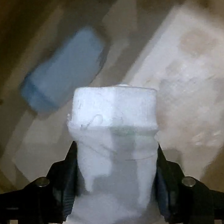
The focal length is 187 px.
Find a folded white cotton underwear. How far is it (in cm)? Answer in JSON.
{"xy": [115, 151], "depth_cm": 8.9}
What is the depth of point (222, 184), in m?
0.152
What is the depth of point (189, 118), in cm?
18.2
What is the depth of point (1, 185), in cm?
21.9
